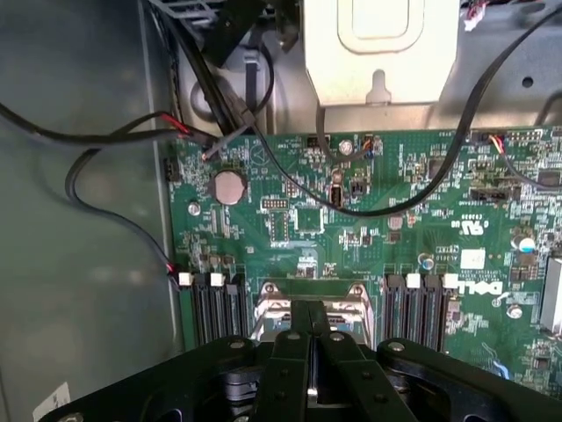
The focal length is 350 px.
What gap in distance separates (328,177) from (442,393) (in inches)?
5.32

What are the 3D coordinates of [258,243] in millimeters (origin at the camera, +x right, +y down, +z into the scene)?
(-14, 18, 219)

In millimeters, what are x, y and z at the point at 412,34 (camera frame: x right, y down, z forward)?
(42, -57, 109)

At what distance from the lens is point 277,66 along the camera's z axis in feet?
0.682

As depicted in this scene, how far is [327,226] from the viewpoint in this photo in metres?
0.211

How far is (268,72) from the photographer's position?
209mm

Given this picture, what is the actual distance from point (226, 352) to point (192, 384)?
14mm

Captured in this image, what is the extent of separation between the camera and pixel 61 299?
136mm

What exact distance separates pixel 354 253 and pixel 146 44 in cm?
17.2

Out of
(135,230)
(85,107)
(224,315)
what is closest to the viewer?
(85,107)

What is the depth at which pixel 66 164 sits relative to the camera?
13.8cm

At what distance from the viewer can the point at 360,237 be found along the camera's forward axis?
0.686 ft

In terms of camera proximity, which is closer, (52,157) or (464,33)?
(52,157)

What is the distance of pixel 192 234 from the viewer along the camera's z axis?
0.225m

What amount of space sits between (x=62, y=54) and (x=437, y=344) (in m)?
0.248

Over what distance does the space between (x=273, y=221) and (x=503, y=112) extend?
0.148 meters

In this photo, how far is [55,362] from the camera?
0.436 feet

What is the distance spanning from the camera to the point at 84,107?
15.0 centimetres

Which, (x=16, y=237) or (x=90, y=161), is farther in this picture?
(x=90, y=161)

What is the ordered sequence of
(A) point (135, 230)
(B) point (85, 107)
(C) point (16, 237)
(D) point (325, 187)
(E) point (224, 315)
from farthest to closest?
(E) point (224, 315)
(D) point (325, 187)
(A) point (135, 230)
(B) point (85, 107)
(C) point (16, 237)

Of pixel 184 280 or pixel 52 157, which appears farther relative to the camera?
pixel 184 280

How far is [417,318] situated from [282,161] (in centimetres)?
12.7

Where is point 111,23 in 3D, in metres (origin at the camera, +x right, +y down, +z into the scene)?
(-0.083, -0.095, 0.169)
